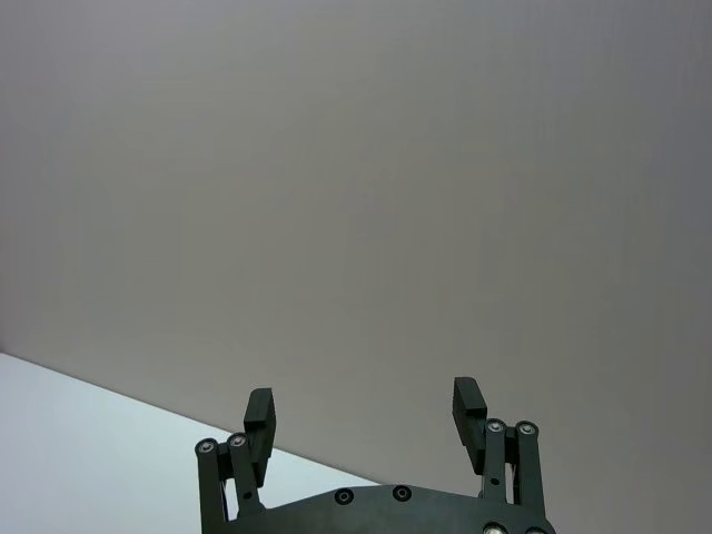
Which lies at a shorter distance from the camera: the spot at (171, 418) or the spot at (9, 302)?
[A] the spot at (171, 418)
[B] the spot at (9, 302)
A

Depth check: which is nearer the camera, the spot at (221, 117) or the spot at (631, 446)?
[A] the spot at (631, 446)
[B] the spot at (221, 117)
A

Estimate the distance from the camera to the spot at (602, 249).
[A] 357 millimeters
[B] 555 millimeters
A

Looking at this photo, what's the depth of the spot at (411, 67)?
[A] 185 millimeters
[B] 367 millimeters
B

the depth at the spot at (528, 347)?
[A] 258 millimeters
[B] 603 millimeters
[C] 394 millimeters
C

